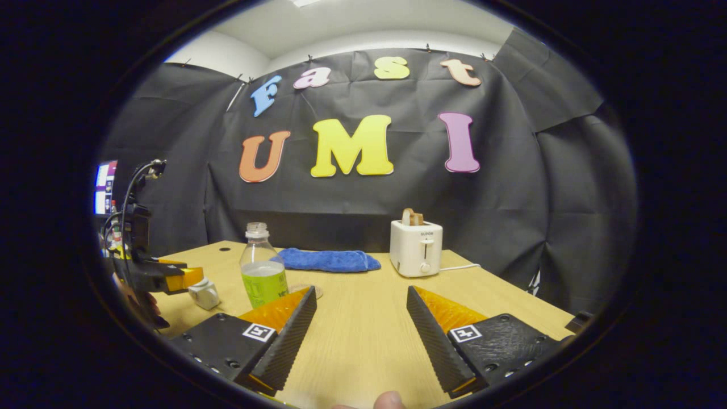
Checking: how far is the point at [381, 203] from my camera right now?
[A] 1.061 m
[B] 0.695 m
B
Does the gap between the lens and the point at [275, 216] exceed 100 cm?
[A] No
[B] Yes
A
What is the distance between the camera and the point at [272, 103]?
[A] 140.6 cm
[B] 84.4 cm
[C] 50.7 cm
B
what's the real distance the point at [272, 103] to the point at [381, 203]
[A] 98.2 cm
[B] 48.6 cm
A
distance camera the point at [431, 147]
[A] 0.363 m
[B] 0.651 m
B
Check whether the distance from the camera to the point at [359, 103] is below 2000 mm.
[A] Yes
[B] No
A
